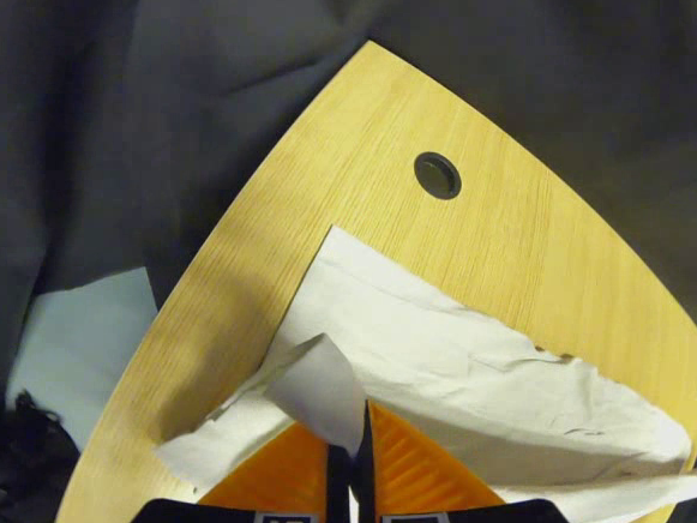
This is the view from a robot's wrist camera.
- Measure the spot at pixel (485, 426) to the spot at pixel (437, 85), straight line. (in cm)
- 46.0 centimetres
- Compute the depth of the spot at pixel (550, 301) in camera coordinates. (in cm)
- 41.8 centimetres
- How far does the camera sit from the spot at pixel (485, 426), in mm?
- 321 millimetres
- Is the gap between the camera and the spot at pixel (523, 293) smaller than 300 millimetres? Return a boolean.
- false
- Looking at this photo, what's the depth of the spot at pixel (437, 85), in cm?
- 44.7 centimetres
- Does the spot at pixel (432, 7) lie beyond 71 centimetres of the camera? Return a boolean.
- false
